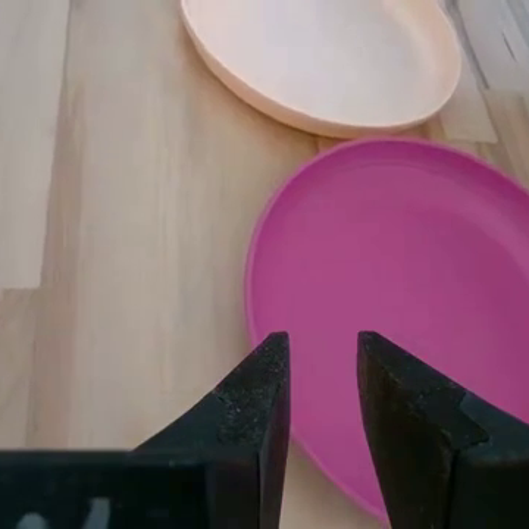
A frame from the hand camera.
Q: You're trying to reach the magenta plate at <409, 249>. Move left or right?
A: right
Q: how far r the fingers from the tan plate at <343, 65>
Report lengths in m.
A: ~0.256 m
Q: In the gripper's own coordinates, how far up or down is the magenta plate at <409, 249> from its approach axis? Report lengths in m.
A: 0.024 m down
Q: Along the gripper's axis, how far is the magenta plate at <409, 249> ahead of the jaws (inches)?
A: ~5.7 in
